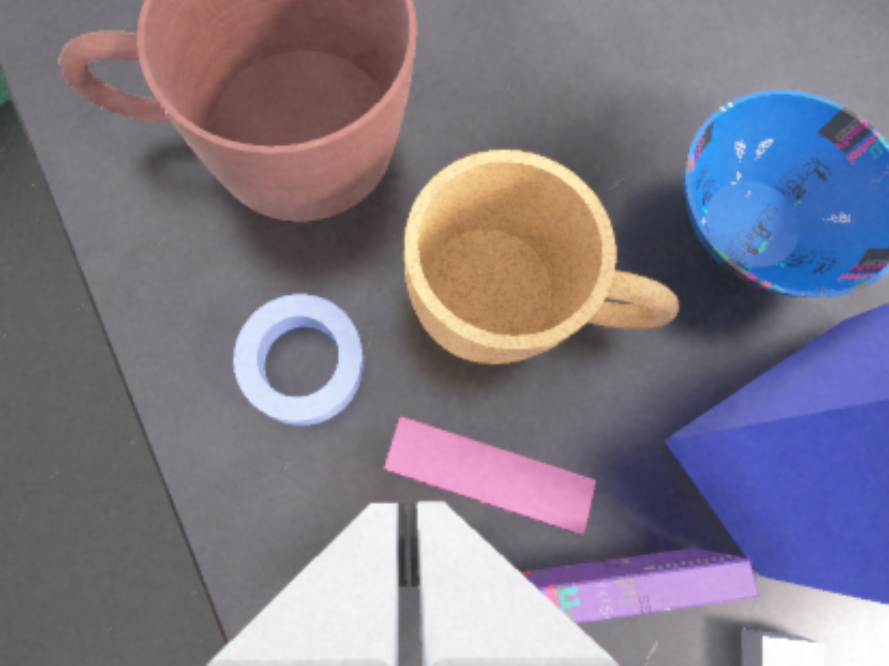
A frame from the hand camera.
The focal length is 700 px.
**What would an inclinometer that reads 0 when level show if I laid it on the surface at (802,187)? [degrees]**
52°

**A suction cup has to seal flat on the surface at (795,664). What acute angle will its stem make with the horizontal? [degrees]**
90°

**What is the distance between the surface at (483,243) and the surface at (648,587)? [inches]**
5.6 inches

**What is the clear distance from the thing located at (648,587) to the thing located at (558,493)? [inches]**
0.4 inches

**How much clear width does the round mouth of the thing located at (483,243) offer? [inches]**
2.5 inches

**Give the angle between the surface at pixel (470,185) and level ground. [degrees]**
88°

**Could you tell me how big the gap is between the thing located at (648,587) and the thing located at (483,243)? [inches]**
2.9 inches

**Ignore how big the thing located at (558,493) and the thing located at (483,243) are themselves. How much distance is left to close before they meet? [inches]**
1.1 inches

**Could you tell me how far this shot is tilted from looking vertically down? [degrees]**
13°

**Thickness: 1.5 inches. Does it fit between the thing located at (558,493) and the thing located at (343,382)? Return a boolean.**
false

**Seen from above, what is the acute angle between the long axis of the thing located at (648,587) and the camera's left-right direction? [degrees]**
8°

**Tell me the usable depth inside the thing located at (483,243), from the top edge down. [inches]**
2.2 inches

